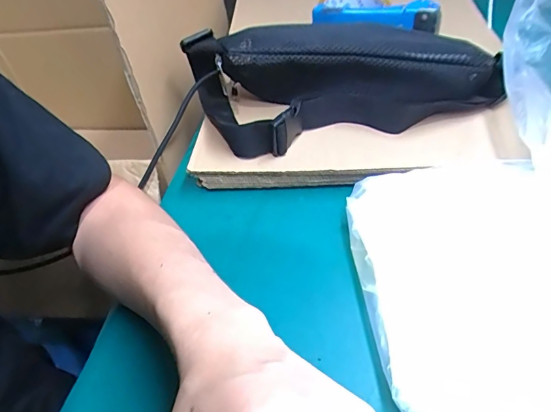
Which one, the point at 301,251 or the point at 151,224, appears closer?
the point at 151,224

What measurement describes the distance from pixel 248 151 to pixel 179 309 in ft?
0.750

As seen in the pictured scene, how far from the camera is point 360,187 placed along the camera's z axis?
14.59 inches

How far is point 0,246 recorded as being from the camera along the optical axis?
0.312m

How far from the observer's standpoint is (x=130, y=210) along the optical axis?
322 mm

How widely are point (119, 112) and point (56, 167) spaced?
0.628m

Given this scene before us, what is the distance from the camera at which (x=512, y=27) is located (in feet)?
1.479

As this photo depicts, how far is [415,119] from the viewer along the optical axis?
0.438 meters

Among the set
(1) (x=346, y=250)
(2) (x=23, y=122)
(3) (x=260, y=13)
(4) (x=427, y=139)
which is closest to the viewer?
(2) (x=23, y=122)

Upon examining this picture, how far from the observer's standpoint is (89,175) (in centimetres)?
32.7

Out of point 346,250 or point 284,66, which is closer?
point 346,250

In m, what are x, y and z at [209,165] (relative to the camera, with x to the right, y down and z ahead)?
(-0.065, -0.039, 0.414)

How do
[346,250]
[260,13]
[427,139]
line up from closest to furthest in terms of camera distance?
[346,250] → [427,139] → [260,13]

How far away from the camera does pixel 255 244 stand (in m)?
0.387

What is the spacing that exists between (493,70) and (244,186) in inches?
11.08

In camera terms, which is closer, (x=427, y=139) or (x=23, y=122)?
(x=23, y=122)

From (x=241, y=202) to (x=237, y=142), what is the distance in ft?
0.212

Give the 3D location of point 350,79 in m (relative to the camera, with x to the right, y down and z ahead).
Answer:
(0.078, -0.131, 0.439)

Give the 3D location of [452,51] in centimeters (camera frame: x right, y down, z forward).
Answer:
(18.4, -16.1, 43.9)

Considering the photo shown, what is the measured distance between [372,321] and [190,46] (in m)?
0.334

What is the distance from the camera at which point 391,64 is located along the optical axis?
17.12 inches

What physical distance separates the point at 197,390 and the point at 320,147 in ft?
1.029

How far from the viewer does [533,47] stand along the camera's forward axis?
0.447 m
